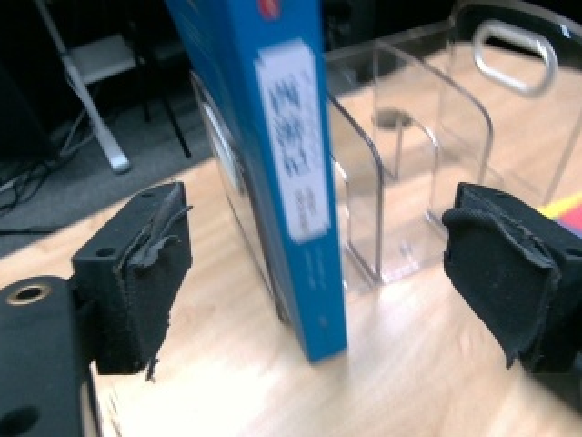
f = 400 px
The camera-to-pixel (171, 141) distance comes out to 176.4 cm.
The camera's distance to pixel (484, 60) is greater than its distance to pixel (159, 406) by 7.7 cm.
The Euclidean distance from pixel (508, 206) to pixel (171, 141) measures 181.0 cm.
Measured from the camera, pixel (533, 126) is 31.2 cm away.
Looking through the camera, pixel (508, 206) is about 8.3 cm away.
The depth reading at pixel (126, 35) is 165.4 cm.
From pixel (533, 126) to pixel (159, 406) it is 34.5 cm.
